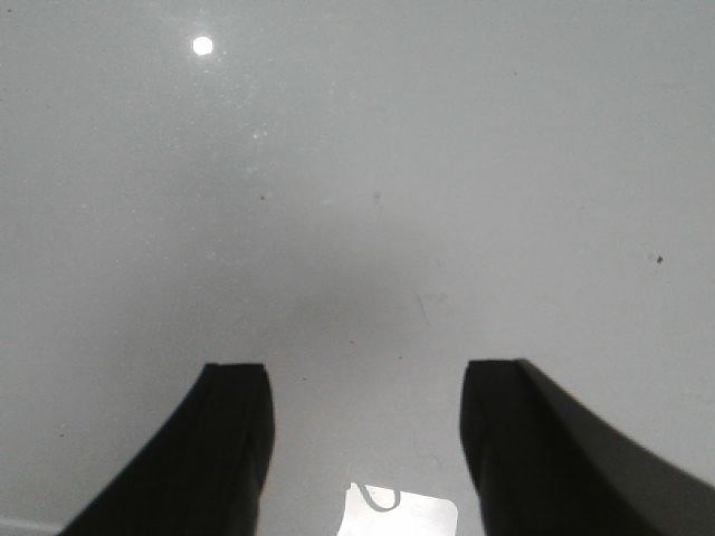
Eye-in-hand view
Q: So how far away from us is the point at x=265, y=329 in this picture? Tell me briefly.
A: The depth of the point at x=265, y=329 is 26.7 cm.
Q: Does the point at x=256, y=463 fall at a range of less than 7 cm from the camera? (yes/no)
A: No
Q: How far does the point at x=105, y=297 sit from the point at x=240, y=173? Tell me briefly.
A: The Euclidean distance from the point at x=240, y=173 to the point at x=105, y=297 measures 8.8 cm.
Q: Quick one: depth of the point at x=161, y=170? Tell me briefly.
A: The depth of the point at x=161, y=170 is 27.9 cm.
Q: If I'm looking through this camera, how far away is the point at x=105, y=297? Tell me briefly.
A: From the lens, the point at x=105, y=297 is about 26.4 cm away.
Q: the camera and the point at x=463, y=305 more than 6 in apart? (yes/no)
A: Yes
